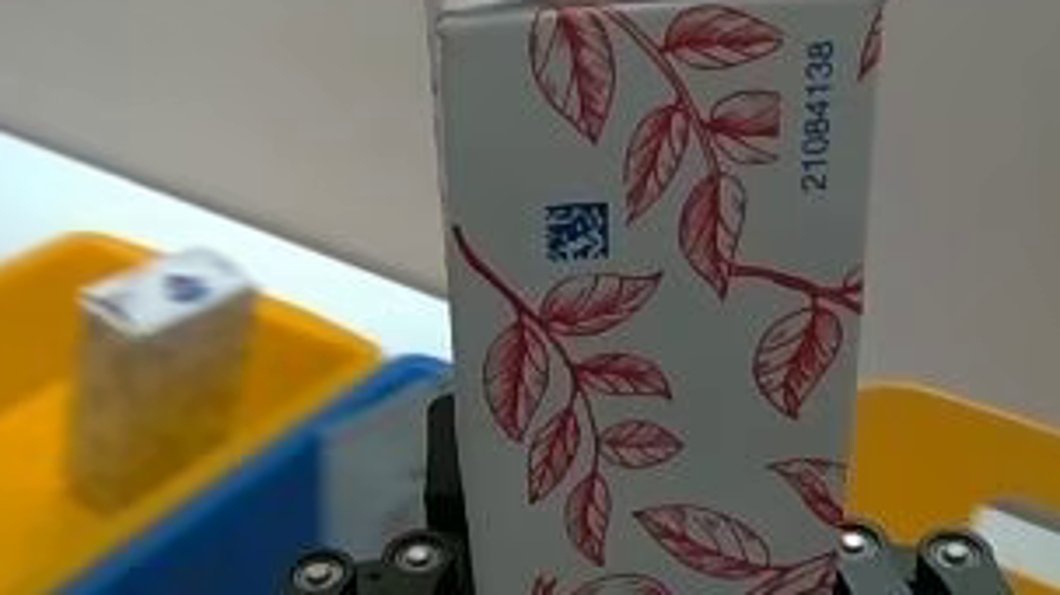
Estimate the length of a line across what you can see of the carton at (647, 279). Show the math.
Physical span: about 3.6 cm
Endpoints: (449, 298), (867, 260)
Span in pixels = sqrt((867 - 449)^2 + (298 - 260)^2) = 420 px
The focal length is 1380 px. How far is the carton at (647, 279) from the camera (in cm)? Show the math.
Distance = focal length * physical span / span in pixels = 1380 * 3.6 / 420 = 11.8 cm
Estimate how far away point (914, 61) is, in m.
0.59
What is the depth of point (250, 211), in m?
0.83
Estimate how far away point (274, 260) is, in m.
0.81
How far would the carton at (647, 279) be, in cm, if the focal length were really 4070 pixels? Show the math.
Distance = focal length * physical span / span in pixels = 4070 * 3.6 / 420 = 34.9 cm
